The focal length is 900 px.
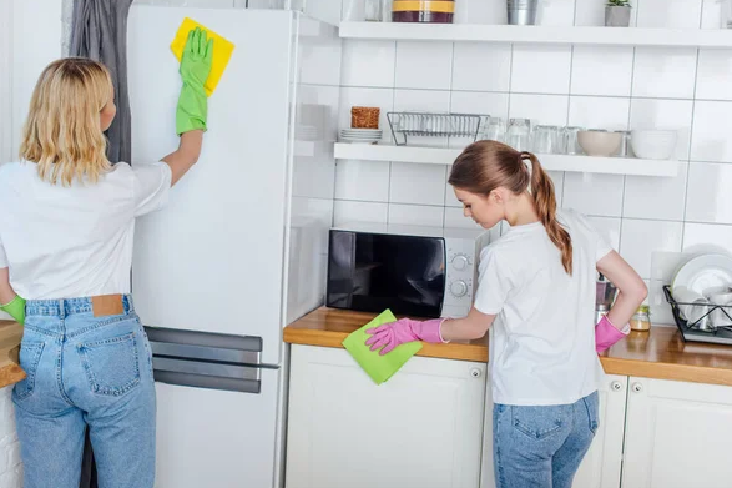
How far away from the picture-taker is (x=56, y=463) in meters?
2.02

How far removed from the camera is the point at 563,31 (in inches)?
105

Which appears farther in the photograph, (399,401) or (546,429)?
(399,401)

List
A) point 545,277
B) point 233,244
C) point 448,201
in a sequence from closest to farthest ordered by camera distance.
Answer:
point 545,277 < point 233,244 < point 448,201

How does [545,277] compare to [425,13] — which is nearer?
[545,277]

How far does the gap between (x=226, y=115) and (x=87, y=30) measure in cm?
43

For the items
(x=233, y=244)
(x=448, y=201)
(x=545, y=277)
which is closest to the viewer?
(x=545, y=277)

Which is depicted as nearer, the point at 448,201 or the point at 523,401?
the point at 523,401

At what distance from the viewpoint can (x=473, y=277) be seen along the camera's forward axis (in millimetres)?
2660

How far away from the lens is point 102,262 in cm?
199

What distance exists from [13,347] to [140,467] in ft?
1.32

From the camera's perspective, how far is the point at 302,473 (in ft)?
8.65

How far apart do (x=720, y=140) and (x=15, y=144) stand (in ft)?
6.85

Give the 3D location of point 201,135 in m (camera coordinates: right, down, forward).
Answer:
(-0.45, -0.30, 2.45)

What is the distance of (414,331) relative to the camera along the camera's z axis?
2411 millimetres

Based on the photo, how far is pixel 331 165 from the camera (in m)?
2.96

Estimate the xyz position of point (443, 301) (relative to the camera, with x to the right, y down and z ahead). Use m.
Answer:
(0.23, 0.17, 2.68)

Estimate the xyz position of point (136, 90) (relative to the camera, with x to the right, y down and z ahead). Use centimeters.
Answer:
(-63, -42, 248)

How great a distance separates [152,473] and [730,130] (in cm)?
201

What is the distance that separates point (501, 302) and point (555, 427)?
317mm

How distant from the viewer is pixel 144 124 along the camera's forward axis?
2.49 meters

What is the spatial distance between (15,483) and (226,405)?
0.63m

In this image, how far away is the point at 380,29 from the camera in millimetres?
2784
